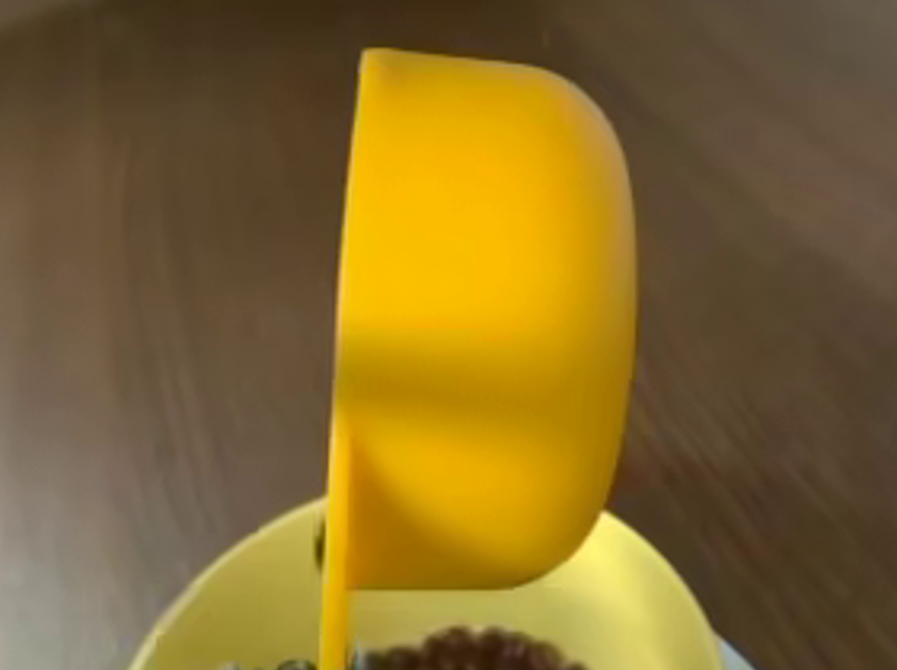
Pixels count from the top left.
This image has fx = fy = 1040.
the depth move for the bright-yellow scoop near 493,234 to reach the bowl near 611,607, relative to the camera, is farther
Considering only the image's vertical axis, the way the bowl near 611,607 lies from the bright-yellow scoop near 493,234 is down.
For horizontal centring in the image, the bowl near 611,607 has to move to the left.
